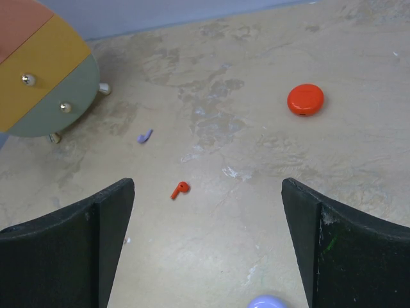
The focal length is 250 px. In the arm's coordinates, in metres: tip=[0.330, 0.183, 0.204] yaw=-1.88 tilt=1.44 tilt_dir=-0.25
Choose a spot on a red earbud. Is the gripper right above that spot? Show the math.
Red earbud: at (180, 189)
Where the gripper would land: (268, 245)
Error right in the picture ≈ -0.116 m
Error up in the picture ≈ 0.085 m
Picture right, in the arm's axes = (cos(yaw), sin(yaw)) = (cos(-1.88), sin(-1.88)) = (-0.304, -0.953)
Picture up, in the arm's axes = (-sin(yaw), cos(yaw)) = (0.953, -0.304)
Move = error right × picture right + error up × picture up = -0.116 × (-0.304, -0.953) + 0.085 × (0.953, -0.304) = (0.116, 0.085) m
New position = tip + move = (0.330, 0.183) + (0.116, 0.085) = (0.446, 0.268) m
Distance to move = √(0.116² + 0.085²) = 0.144 m
Lined up (within 0.02 m)? 0.144 ≥ 0.02, so no
